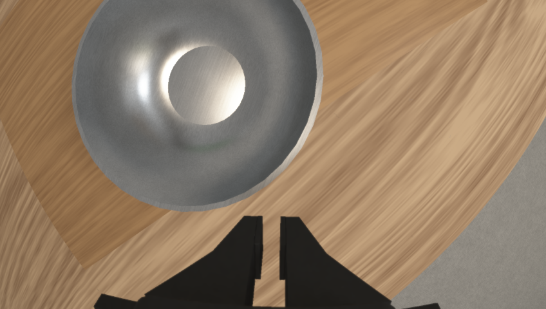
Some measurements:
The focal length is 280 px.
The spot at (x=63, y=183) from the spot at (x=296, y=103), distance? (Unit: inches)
8.0 inches.

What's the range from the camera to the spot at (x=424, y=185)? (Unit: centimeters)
19.0 centimeters.

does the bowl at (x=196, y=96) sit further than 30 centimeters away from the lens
No.

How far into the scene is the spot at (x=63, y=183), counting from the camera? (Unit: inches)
7.4 inches.

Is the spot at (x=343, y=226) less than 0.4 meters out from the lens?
Yes.

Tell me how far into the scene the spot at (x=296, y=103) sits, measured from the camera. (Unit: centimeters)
14.9 centimeters.

